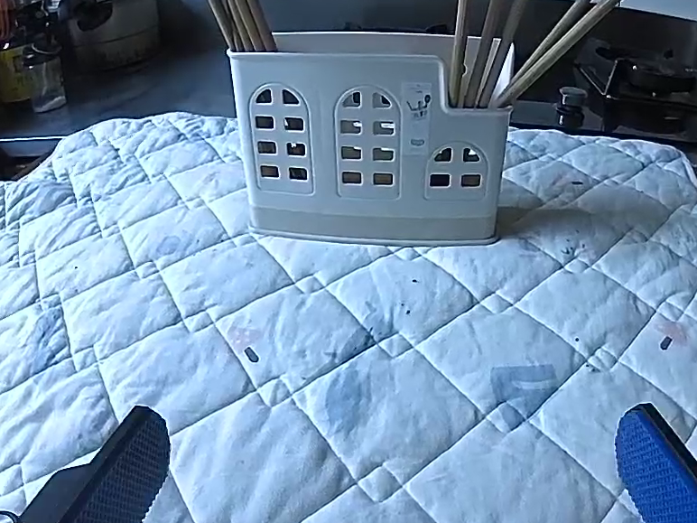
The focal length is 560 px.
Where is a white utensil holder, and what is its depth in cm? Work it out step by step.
Position in the image: (357, 152)
Edge pixels: (241, 138), (506, 138)
Span in pixels = 506 - 241 = 265 px
Real span ≈ 18.6 cm
Depth = focal length · real span / span in pixels = 560 · 18.6 / 265 = 39.3 cm
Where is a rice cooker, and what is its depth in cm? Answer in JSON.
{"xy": [106, 14], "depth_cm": 86.7}
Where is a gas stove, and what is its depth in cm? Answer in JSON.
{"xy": [618, 90], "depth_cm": 78.8}
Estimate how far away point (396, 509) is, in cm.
23.0
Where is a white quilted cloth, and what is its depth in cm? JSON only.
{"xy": [392, 510], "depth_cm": 22.9}
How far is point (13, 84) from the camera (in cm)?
77.2
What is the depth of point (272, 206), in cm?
41.1
